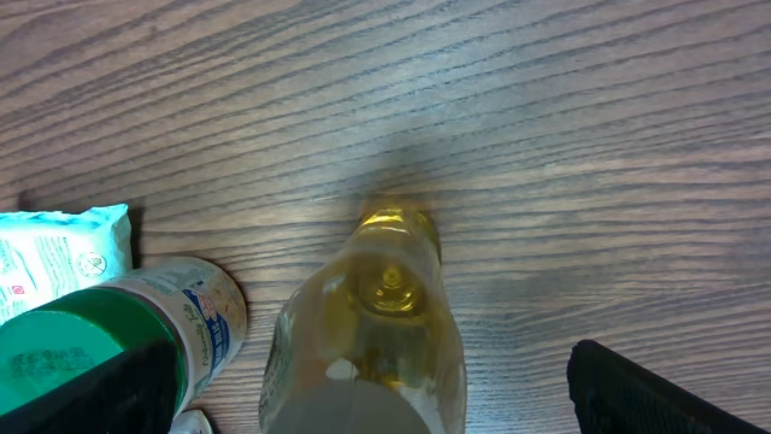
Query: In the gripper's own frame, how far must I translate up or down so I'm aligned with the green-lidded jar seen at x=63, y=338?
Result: 2.3 cm down
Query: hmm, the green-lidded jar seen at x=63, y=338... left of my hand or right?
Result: left
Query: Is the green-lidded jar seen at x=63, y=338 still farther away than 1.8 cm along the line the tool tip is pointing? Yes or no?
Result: yes
